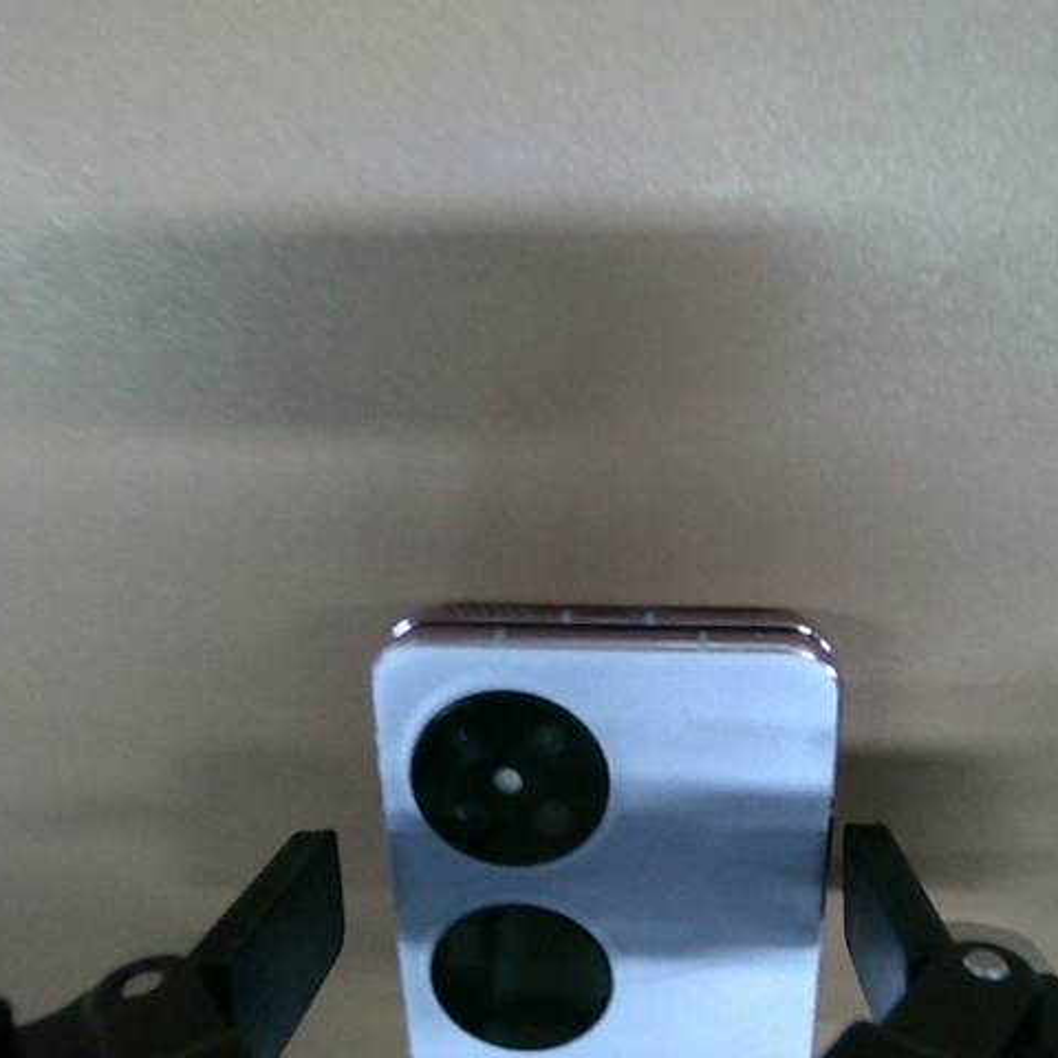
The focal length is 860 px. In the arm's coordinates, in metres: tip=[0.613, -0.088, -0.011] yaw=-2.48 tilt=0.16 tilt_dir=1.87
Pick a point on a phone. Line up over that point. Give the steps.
Phone: at (607, 776)
Spot straight below the gripper: (592, 843)
Gap right in the picture ~ 0.007 m
Gap up in the picture ~ 0.028 m
Picture right, in the arm's axes = (cos(yaw), sin(yaw)) = (cos(-2.48), sin(-2.48)) = (-0.789, -0.614)
Picture up, in the arm's axes = (-sin(yaw), cos(yaw)) = (0.614, -0.789)
Move = gap right * picture right + gap up * picture up = 0.007 * (-0.789, -0.614) + 0.028 * (0.614, -0.789) = (0.012, -0.026) m
Target = tip + move = (0.613, -0.088) + (0.012, -0.026) = (0.625, -0.114) m
Length of the move = sqrt(0.012**2 + (-0.026)**2) = 0.029 m
Lined up already (within 0.02 m)? 0.029 >= 0.02, so no
